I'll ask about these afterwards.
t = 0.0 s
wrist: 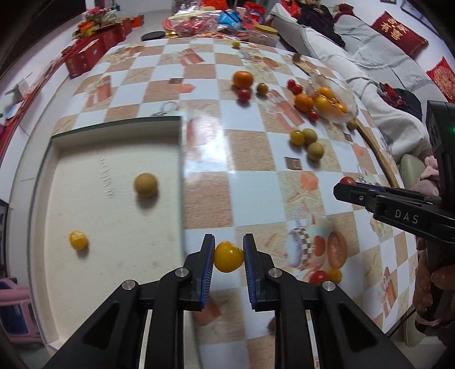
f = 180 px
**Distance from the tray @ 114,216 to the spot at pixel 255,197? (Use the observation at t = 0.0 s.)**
164 millimeters

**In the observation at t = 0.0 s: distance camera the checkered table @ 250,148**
227 millimeters

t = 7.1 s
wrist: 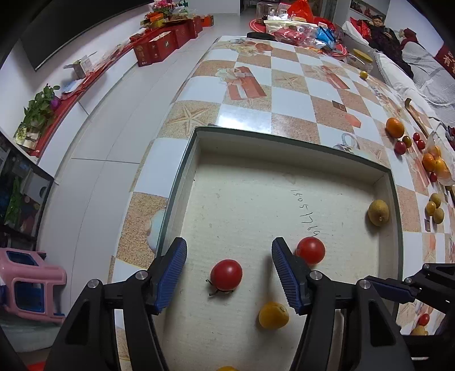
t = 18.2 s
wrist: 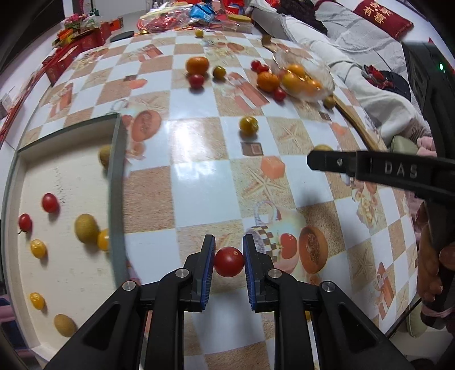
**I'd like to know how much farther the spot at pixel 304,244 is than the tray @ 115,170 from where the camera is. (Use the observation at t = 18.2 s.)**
34 millimeters

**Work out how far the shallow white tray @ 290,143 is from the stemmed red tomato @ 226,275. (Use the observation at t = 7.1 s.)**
117 millimeters

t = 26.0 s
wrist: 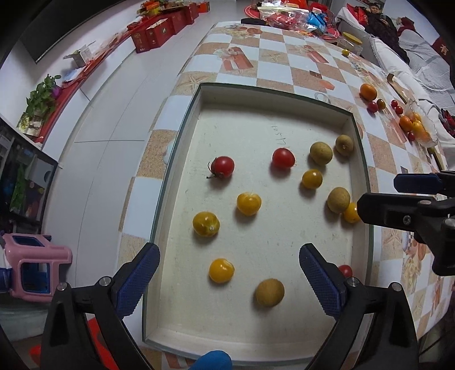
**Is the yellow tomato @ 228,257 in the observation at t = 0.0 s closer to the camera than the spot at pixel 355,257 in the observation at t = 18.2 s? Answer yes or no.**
yes

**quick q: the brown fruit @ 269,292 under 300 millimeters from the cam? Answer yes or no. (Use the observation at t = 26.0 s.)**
yes

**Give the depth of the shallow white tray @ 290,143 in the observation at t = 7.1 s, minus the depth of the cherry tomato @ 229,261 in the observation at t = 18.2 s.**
37 millimeters

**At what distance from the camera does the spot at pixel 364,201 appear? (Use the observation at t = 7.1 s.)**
149 millimeters

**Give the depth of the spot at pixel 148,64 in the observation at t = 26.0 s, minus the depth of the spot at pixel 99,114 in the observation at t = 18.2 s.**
948 millimeters

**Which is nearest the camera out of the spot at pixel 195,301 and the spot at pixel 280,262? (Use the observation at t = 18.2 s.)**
the spot at pixel 195,301

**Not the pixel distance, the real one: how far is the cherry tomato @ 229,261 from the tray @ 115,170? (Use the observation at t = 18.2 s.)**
128 millimeters

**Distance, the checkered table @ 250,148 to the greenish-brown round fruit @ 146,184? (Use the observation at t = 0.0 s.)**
140 millimeters

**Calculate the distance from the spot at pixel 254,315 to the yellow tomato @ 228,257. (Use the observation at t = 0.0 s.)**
104 millimeters

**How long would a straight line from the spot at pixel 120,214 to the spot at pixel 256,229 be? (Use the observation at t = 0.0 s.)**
152 millimeters

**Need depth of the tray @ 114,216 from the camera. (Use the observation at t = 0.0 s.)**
162 millimeters

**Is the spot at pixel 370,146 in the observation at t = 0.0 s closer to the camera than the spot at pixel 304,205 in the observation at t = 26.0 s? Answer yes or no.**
no

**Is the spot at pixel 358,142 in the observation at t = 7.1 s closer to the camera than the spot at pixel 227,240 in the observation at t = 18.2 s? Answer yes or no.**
no

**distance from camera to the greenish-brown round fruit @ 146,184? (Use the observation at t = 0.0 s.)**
162 millimeters

